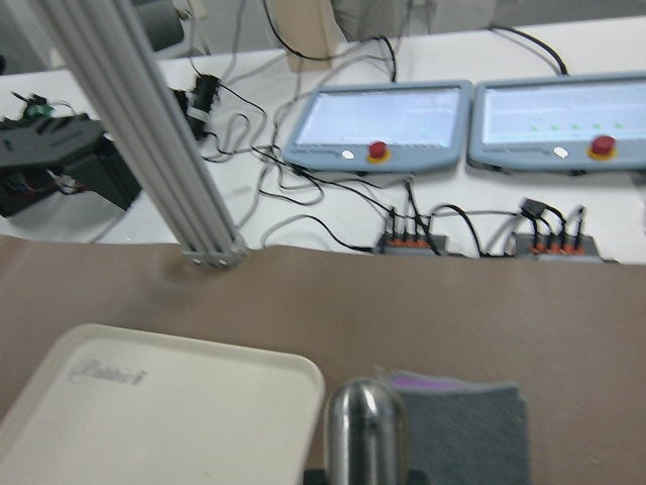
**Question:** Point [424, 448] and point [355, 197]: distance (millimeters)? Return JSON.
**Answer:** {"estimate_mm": 346}

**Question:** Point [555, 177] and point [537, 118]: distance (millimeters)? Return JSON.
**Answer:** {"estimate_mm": 112}

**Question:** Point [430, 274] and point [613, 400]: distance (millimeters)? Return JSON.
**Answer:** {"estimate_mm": 172}

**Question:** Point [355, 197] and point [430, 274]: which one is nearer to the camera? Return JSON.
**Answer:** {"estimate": "point [430, 274]"}

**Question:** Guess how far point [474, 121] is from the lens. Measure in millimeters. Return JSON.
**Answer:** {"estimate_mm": 669}

